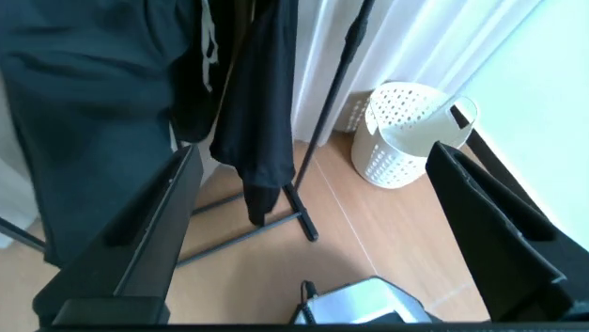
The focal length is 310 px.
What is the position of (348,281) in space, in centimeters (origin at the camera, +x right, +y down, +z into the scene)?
(20.3, 43.1, 114.9)

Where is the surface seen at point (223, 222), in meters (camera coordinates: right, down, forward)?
(-0.279, 0.220, 1.204)

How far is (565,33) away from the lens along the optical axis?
3.402ft

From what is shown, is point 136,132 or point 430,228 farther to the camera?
point 430,228

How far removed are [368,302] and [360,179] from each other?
23.71 inches

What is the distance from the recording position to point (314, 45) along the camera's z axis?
0.84 meters

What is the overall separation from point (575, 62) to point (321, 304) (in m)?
1.17

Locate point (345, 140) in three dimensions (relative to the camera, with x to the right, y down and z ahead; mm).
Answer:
(247, -124, 1508)

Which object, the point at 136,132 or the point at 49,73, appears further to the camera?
the point at 136,132

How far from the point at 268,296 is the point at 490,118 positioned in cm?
122.4

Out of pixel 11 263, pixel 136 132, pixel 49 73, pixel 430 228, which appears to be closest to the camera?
pixel 49 73

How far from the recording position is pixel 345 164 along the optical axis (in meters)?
1.43

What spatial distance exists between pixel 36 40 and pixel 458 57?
1.35m

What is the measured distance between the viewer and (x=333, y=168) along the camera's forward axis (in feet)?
4.62

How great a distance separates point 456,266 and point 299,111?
2.934ft

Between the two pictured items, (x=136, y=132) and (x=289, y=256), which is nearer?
(x=136, y=132)

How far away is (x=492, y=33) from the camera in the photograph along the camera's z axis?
112.8 centimetres

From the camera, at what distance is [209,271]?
1.10 m

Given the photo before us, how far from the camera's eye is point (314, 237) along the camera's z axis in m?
1.20

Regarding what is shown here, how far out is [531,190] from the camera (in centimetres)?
134.4

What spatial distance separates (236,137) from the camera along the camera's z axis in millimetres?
332

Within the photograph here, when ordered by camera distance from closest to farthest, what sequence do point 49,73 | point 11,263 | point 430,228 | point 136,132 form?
1. point 49,73
2. point 136,132
3. point 11,263
4. point 430,228

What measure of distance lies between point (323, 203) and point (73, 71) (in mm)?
1134
